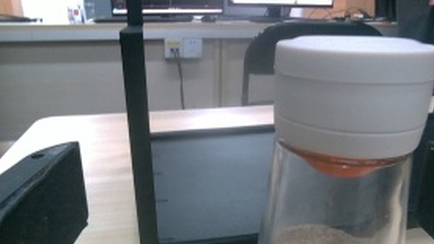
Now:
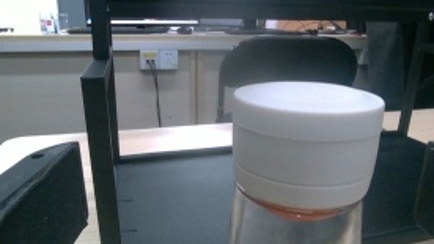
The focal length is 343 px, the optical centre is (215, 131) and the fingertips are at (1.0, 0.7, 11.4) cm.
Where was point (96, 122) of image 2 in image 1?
[134, 85]
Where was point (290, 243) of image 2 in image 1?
[328, 206]
